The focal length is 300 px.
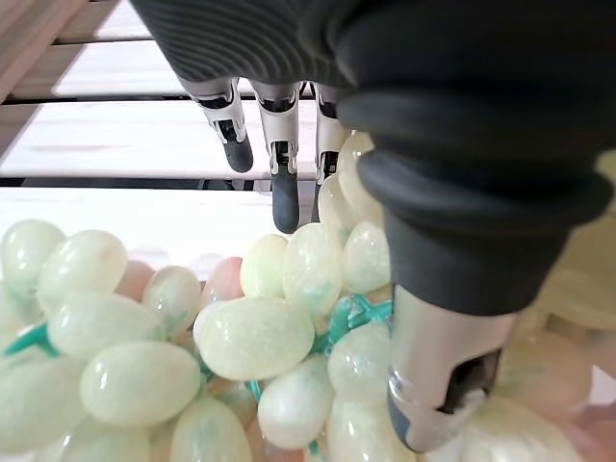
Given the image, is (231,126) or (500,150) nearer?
(500,150)

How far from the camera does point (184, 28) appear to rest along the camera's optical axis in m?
0.07

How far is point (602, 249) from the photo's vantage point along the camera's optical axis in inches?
3.25

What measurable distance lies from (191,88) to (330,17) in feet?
0.26

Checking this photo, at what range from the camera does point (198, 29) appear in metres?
0.07

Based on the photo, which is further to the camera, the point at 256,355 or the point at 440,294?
the point at 256,355

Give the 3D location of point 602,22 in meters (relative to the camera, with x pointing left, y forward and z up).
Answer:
(-0.033, 0.034, 0.026)

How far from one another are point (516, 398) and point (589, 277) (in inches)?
1.82

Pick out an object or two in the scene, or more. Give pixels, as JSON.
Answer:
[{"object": "grapes", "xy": [251, 336]}]

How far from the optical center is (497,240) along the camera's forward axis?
0.05m

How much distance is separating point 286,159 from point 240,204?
0.208ft

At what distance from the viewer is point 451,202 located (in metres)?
0.05

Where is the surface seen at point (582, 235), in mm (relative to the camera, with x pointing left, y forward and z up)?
(-69, 78, 4)

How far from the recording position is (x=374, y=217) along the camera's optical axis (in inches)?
4.08

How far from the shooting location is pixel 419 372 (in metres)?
0.07

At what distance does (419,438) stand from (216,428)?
0.198 ft

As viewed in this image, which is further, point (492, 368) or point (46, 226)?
point (46, 226)

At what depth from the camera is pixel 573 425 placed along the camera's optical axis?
0.330ft
